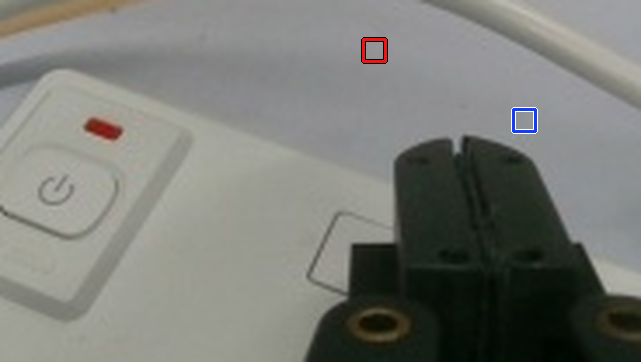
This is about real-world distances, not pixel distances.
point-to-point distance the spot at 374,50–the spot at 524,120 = 0.039 m
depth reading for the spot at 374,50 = 0.181 m
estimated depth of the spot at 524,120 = 0.171 m
